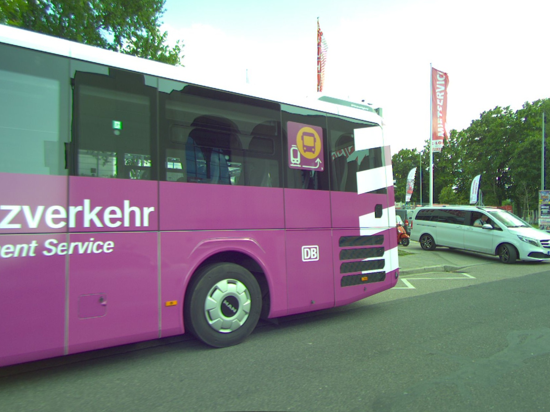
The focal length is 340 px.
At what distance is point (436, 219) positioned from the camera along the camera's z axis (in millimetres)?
14569

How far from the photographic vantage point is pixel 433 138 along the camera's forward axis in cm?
2475

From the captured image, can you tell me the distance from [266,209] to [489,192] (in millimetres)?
74216

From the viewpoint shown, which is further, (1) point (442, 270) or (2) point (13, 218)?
(1) point (442, 270)

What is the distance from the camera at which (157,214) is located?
357 cm

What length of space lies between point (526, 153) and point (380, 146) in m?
49.6

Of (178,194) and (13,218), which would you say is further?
(178,194)

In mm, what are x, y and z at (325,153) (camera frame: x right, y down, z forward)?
(736, -745, 5028)

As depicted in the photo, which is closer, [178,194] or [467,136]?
[178,194]

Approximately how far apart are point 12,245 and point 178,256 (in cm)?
148

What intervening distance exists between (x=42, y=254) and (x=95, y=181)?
0.79 metres

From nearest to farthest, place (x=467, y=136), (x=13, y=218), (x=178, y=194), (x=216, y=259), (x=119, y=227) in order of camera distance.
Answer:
(x=13, y=218) < (x=119, y=227) < (x=178, y=194) < (x=216, y=259) < (x=467, y=136)

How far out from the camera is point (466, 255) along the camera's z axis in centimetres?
1324

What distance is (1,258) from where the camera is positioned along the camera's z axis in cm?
278

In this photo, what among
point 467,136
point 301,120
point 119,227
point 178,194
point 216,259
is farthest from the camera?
point 467,136

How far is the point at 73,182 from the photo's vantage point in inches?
125

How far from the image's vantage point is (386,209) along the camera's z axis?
18.6 ft

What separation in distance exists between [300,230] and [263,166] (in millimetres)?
982

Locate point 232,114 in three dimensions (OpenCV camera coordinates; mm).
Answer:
(-548, -1127, 4320)

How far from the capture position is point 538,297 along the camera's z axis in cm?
635

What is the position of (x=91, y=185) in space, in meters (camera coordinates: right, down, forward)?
(-1.80, -0.20, 3.24)

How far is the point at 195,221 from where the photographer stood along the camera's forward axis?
3.81m

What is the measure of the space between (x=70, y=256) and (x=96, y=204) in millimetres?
530
